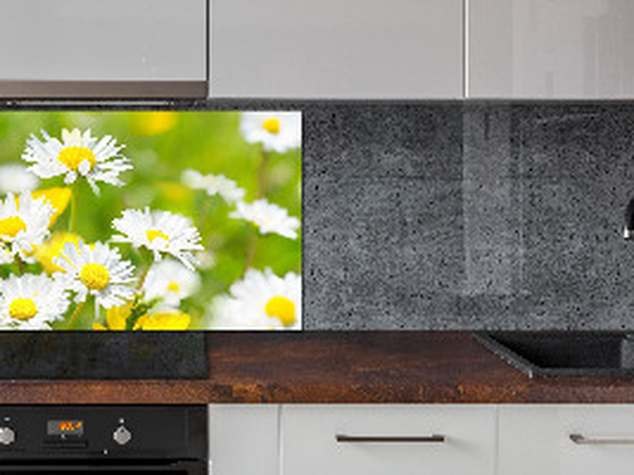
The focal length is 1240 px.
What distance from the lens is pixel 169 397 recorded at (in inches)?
82.4

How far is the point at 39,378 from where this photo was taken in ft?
6.93

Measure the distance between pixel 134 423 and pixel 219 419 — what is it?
0.48 ft

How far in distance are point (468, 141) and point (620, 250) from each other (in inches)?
16.7

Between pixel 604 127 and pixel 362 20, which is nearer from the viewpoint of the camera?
pixel 362 20

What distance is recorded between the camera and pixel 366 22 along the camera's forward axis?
2.41 metres

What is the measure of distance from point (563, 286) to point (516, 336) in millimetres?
180

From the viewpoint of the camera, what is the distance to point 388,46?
2414 mm

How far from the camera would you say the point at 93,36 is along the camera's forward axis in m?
2.36

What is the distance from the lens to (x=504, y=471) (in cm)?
217

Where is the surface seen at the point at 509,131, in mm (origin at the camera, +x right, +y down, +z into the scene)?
(429, -237, 2831)

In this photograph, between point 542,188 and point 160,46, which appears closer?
point 160,46

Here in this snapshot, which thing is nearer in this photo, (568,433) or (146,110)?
(568,433)

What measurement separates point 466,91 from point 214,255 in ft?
2.33

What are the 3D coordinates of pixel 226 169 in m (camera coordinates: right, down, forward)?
(-0.20, -0.15, 2.78)

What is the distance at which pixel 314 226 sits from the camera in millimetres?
2805

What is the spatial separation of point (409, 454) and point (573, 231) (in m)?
0.90

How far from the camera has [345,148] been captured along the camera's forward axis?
2801 millimetres

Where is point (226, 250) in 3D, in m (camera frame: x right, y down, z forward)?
(-0.20, 0.03, 2.80)

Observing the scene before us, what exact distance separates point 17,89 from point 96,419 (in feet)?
2.23

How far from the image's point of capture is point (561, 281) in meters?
2.86
